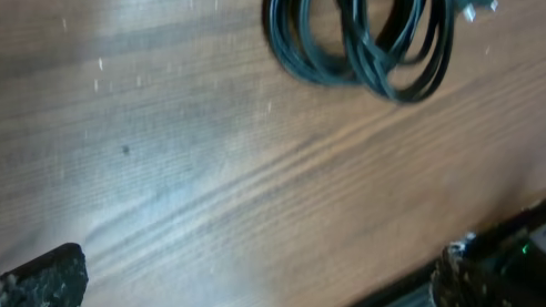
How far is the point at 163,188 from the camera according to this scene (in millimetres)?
216

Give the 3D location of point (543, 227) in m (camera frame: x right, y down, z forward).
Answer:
(0.311, 0.085, 0.423)

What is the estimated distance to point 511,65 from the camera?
31.3 cm

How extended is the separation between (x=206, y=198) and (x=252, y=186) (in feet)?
0.104

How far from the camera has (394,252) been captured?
0.360 meters

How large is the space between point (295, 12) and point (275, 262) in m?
0.189

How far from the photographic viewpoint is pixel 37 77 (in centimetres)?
16.1

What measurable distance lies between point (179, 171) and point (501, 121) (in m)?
0.302

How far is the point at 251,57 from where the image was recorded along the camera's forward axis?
204mm

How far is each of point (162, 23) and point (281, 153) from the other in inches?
4.40

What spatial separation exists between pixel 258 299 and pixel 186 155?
0.500ft

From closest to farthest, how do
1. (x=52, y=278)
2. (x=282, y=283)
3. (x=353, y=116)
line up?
(x=52, y=278)
(x=353, y=116)
(x=282, y=283)

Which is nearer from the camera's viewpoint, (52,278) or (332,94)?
(52,278)

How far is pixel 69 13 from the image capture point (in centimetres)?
15.6

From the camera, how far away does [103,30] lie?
165mm

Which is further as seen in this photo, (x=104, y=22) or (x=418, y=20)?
(x=418, y=20)

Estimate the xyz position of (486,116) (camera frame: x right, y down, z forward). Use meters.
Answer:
(0.194, -0.034, 0.330)

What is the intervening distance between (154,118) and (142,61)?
0.031 m

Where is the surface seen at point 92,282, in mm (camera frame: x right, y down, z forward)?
(-112, 80, 223)

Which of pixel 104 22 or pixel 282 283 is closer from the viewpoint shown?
pixel 104 22

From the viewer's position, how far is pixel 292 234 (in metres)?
0.283

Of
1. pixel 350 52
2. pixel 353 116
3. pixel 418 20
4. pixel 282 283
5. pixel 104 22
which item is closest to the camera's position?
pixel 104 22

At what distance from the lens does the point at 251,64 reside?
0.206 m
